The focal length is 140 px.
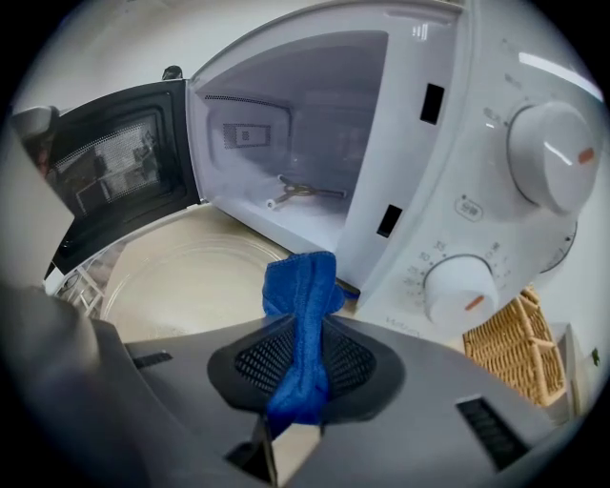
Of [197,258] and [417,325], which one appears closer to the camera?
[417,325]

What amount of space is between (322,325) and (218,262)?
0.149m

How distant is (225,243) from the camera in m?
0.196

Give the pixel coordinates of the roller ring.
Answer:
[300, 192]

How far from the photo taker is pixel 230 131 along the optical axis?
239 mm

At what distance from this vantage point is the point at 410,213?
8.1cm

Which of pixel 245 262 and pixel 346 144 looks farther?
pixel 346 144

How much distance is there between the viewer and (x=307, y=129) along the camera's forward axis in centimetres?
32.4

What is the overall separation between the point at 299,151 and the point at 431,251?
1.383 ft

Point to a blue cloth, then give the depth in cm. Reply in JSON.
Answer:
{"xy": [300, 315], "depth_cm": 10.7}

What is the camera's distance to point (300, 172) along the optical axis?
14.99 inches

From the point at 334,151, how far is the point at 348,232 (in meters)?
0.302

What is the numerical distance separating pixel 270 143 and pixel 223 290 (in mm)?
377

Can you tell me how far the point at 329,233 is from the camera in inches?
6.57

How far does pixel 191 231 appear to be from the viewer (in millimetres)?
207

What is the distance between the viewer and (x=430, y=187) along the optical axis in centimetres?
6.3

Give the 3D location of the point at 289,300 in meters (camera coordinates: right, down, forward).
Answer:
(-0.015, 0.048, 0.116)

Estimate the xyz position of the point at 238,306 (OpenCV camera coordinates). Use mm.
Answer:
(-71, 64, 134)

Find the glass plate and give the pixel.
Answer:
(182, 277)

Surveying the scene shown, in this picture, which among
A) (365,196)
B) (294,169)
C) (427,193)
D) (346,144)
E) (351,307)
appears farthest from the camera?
(294,169)
